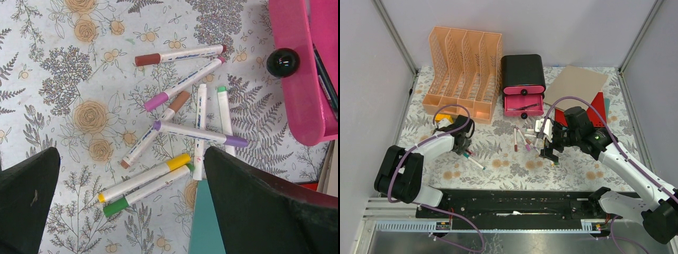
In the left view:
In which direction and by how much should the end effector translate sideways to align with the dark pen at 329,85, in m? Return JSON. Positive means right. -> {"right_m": 0.218}
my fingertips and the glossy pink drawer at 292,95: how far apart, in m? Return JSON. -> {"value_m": 0.217}
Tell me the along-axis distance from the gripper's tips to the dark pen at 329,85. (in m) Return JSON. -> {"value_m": 0.127}
